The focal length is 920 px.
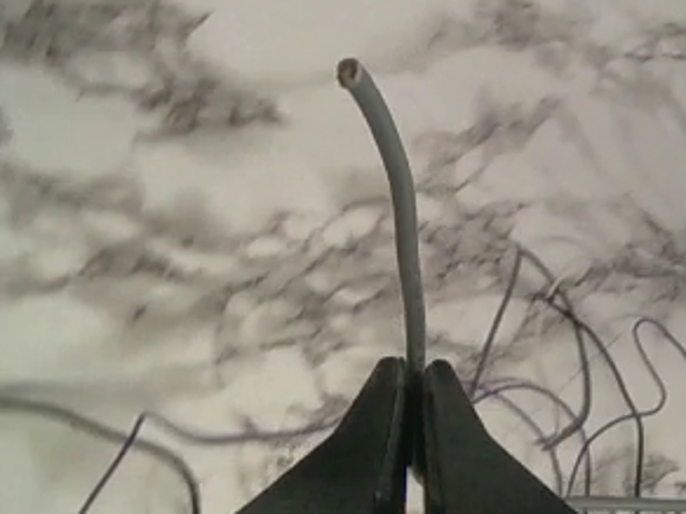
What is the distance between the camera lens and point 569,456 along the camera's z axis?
0.48 metres

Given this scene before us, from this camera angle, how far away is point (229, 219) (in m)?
0.39

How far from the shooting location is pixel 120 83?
37.8 cm

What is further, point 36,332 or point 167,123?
point 167,123

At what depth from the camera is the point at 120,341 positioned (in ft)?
1.16

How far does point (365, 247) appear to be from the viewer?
0.43 meters

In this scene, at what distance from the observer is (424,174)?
0.46m

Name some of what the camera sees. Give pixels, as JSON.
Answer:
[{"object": "thin pale strand", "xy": [405, 231]}]

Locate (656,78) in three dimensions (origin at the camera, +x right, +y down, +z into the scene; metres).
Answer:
(0.212, -0.121, 0.605)

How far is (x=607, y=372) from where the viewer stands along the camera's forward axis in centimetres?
50.9

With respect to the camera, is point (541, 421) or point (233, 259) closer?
point (233, 259)

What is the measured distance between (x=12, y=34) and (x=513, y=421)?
0.29 metres

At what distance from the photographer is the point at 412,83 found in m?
0.47

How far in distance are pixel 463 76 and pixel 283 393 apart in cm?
20.9

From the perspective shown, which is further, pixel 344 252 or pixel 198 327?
pixel 344 252

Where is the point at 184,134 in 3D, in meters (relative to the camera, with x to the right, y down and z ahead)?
(-0.065, -0.051, 0.389)

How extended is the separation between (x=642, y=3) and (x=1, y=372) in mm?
483

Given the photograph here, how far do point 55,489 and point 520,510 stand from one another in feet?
0.90
